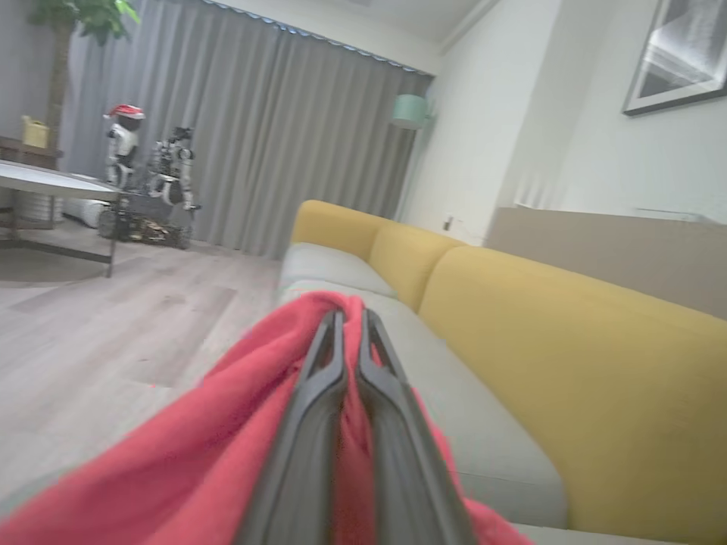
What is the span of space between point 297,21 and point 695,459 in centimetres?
385.4

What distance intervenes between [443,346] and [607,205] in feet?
3.210

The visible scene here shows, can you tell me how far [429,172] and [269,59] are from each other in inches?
71.64

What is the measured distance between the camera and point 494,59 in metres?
2.344

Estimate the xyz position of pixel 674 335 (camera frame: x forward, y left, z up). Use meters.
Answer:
(0.626, -0.528, -0.107)

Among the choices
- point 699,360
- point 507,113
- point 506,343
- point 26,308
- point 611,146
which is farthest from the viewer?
point 507,113

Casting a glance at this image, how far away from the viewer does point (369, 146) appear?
3633mm

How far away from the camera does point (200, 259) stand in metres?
2.849

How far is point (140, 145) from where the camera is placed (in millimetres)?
3277

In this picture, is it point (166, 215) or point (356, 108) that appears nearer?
point (166, 215)

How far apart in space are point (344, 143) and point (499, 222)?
2.177m

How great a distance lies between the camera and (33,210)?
244.9 centimetres

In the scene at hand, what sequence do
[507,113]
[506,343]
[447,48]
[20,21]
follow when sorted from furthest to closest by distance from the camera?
[447,48] → [20,21] → [507,113] → [506,343]

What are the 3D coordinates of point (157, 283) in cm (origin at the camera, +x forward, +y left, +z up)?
(201.4, 115.4, -6.1)

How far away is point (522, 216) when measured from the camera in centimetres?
167.1

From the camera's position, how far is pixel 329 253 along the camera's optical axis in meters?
2.440

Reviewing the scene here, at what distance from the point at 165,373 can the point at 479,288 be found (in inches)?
42.23

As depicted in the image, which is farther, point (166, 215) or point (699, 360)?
point (166, 215)

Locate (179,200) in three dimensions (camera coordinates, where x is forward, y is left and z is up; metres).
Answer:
(3.010, 1.516, 0.592)

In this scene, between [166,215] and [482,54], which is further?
[166,215]

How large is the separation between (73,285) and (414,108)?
271.1cm

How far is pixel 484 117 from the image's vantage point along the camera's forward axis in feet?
7.443

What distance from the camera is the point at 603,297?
80.0cm
